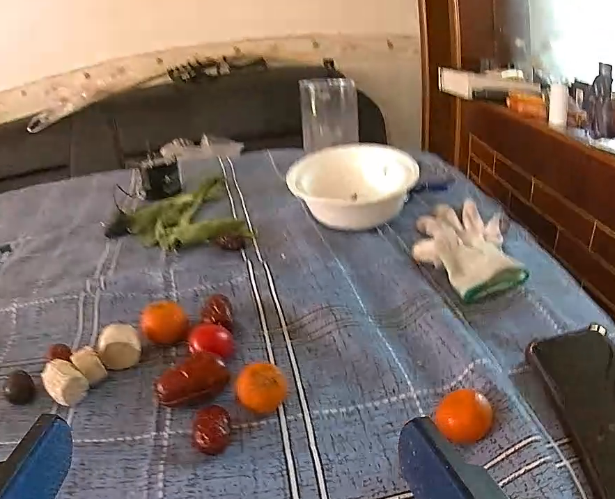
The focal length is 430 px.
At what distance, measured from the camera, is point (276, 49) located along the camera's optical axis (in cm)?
150.5

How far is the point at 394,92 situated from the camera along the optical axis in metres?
1.606

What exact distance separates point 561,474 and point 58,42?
187.3 centimetres

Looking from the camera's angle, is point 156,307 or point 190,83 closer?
point 156,307

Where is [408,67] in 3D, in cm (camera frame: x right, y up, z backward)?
(42.4, 73.2, -158.1)

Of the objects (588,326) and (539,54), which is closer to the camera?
(588,326)

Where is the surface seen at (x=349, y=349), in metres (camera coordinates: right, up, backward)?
(0.031, -0.069, -0.295)

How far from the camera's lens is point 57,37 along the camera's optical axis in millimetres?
1341

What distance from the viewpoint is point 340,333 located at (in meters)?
0.307

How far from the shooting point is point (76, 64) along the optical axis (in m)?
1.404

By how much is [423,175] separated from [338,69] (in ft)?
3.629

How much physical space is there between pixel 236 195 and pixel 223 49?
1.146 metres

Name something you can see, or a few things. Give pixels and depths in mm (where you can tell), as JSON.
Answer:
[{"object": "white bowl", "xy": [353, 184], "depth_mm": 531}, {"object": "clear jar", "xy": [329, 111]}, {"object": "black phone", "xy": [607, 417]}, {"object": "white glove", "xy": [468, 243], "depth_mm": 394}, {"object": "red tomato", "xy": [212, 339], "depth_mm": 279}, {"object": "dark plum", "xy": [19, 386], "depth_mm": 239}]

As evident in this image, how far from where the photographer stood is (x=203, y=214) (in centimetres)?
53.2

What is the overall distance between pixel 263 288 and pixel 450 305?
16.0 cm

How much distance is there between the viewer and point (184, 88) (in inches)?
53.82

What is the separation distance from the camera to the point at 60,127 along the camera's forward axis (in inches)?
50.72

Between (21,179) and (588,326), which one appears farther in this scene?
(21,179)
